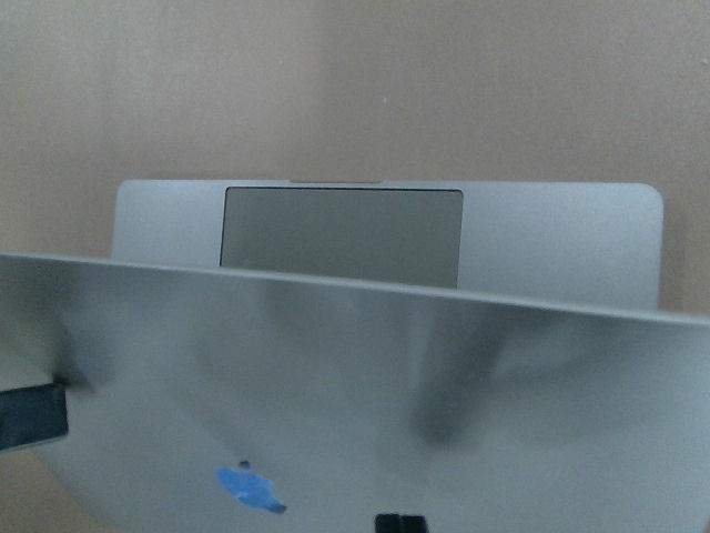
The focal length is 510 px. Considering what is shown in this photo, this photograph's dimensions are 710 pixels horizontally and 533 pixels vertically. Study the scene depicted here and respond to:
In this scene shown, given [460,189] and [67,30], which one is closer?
[460,189]

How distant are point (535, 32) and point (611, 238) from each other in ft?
0.346

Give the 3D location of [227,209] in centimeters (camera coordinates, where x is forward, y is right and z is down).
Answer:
(29.5, -7.4, -3.2)

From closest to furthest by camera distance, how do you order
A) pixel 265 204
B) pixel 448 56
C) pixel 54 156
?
pixel 448 56, pixel 265 204, pixel 54 156

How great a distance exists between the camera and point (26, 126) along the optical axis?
0.371 m

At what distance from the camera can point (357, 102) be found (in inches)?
10.93

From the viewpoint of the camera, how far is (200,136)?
1.033 ft

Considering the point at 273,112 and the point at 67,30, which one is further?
the point at 67,30

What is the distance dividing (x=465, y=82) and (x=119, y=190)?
0.222 meters

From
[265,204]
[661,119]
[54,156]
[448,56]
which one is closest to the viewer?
[661,119]

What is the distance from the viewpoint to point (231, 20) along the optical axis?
1.018 ft

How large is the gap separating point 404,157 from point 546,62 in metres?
0.080

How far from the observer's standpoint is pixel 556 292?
230mm

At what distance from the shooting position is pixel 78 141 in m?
0.352

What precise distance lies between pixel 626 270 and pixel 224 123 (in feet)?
0.759

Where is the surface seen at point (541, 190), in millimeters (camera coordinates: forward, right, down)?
(234, 85, -34)

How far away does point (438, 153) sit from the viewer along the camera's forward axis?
0.260 m

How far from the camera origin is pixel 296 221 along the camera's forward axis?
0.914 feet

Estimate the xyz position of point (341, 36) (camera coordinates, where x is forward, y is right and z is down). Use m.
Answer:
(0.283, -0.008, -0.126)

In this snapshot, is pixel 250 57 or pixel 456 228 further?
pixel 250 57

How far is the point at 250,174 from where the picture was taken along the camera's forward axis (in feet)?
0.987

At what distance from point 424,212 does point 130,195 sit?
190 millimetres

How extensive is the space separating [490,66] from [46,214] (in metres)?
0.310
